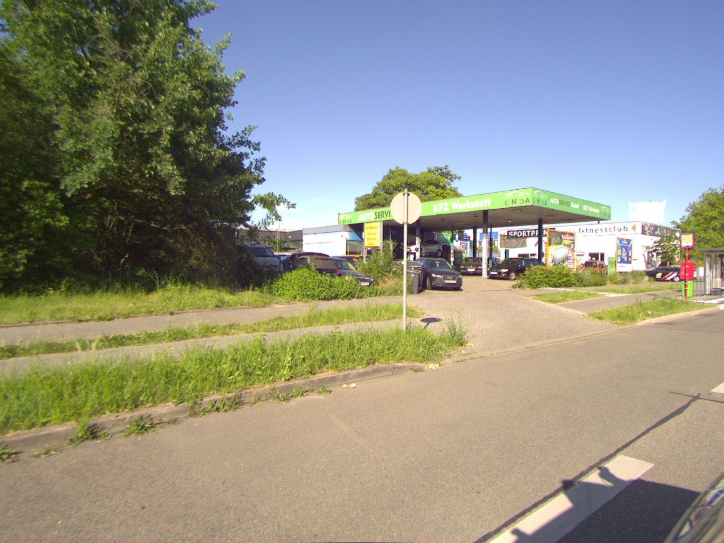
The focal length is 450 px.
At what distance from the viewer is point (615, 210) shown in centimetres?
3559

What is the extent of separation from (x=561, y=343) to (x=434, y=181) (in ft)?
176

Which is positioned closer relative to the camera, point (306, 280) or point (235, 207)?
point (235, 207)

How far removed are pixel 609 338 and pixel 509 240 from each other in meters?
25.8

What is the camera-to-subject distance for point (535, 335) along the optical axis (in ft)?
33.3

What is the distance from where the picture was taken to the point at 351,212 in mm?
41833

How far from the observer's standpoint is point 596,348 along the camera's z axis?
8843 mm

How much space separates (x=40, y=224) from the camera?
10.8 m

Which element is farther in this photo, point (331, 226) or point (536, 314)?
point (331, 226)

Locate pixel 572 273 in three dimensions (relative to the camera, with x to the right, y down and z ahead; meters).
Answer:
(13.39, 0.14, 28.61)

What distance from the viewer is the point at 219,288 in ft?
52.6

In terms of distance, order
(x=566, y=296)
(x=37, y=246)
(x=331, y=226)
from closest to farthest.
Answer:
(x=37, y=246) → (x=566, y=296) → (x=331, y=226)

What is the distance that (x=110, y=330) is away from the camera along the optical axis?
8725mm

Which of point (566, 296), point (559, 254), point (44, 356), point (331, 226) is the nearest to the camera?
point (44, 356)

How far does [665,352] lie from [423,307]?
7.49 meters

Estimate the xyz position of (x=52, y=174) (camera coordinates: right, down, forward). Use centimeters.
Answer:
(-770, -231, 1110)

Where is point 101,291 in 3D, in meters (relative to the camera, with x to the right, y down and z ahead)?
(-7.31, 0.53, 12.56)

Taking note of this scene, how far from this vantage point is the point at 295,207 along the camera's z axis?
14.1 m

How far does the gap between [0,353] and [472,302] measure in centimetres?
1380

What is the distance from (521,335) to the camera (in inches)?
400

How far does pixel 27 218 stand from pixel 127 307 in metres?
3.15

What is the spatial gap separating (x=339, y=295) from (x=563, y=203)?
20697mm

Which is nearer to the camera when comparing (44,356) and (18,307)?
(44,356)
